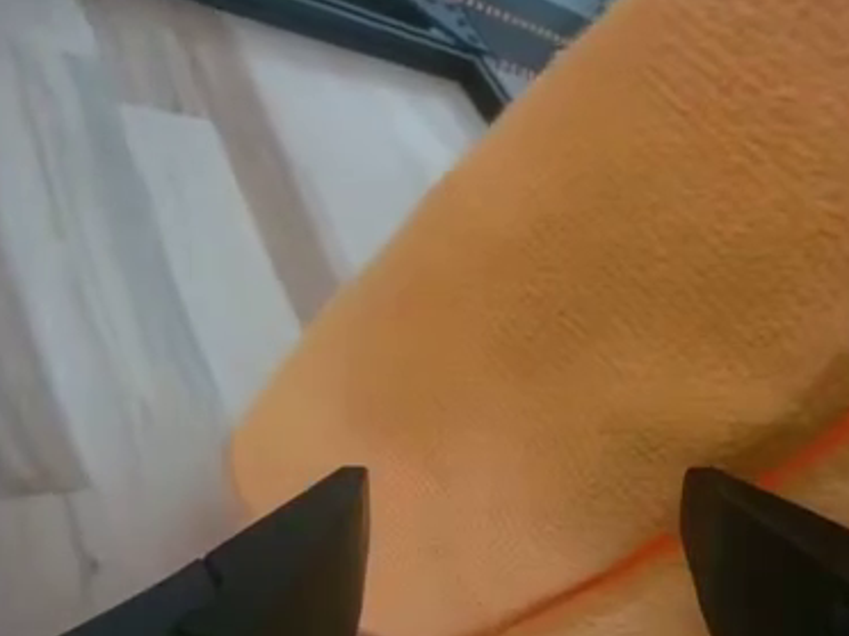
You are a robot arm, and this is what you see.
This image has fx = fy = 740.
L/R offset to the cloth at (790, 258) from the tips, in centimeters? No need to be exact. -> 4cm to the right
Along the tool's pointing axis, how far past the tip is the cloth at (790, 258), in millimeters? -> ~7mm
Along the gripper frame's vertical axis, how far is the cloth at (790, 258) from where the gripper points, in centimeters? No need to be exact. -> 3cm up
